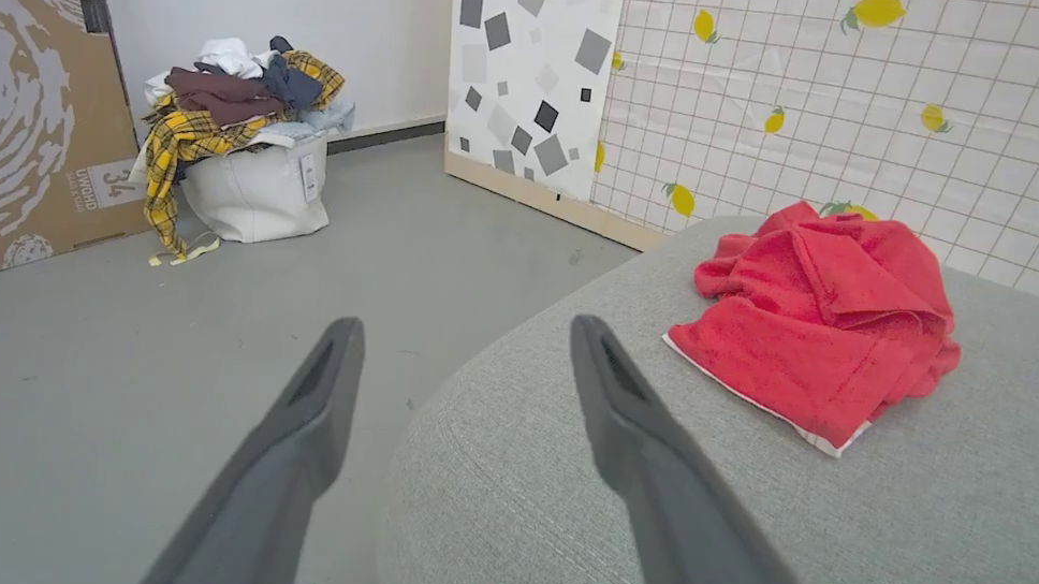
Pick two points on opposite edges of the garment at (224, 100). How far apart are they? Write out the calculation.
Actual size ~ 21.5 cm
Endpoints: (175, 92), (281, 110)
Size in pixels = sqrt((281 - 175)**2 + (110 - 92)**2) = 108 px
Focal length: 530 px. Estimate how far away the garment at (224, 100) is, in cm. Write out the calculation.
Distance = focal length * actual size / size in pixels = 530 * 21.5 / 108 = 105.5 cm
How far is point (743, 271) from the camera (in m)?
0.351
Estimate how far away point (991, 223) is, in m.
0.782
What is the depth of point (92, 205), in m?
1.212
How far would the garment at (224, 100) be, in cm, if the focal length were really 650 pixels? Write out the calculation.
Distance = focal length * actual size / size in pixels = 650 * 21.5 / 108 = 129.4 cm
